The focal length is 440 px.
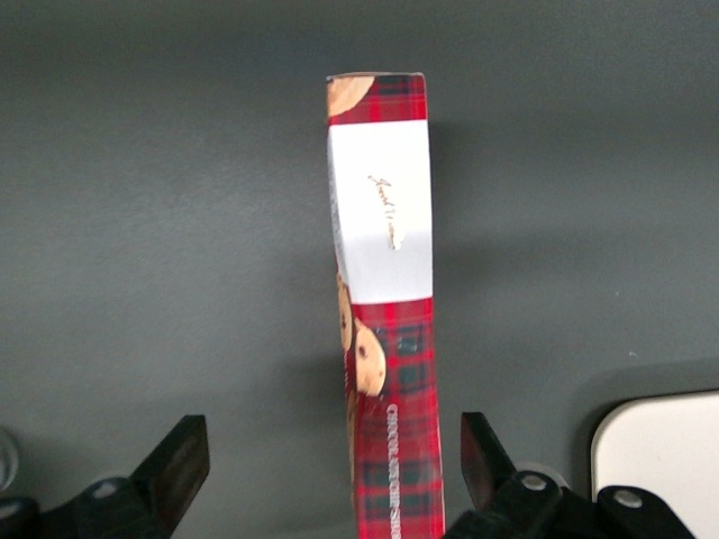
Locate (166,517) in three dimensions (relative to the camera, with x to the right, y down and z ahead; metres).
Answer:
(-0.054, 0.066, 0.118)

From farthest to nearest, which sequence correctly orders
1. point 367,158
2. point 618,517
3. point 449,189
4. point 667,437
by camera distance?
point 667,437, point 449,189, point 367,158, point 618,517

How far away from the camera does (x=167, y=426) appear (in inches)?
10.80

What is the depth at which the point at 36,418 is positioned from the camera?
0.269m

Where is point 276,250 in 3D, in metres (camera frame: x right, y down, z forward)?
(-0.052, -0.015, 0.264)

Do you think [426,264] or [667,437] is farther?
[667,437]

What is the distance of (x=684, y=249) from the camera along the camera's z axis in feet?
0.908

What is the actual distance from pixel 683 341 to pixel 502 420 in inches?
5.10

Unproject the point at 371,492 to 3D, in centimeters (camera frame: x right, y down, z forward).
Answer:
(0.4, 9.7, 19.3)

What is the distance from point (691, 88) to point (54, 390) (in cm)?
43.2

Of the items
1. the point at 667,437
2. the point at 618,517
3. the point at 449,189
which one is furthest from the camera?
the point at 667,437

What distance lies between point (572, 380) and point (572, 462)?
0.058 metres

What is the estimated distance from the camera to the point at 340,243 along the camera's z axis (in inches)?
7.39

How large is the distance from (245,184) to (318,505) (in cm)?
21.2

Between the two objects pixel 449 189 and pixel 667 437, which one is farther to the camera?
pixel 667 437

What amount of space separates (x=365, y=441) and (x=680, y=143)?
0.261 metres

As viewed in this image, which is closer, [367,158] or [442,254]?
[367,158]

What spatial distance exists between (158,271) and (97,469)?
135 mm

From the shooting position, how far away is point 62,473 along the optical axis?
274 millimetres

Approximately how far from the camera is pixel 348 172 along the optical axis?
0.178 meters

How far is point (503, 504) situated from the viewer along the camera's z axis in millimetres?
95

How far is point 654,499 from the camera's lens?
95 millimetres

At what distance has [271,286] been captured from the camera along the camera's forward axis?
267 mm
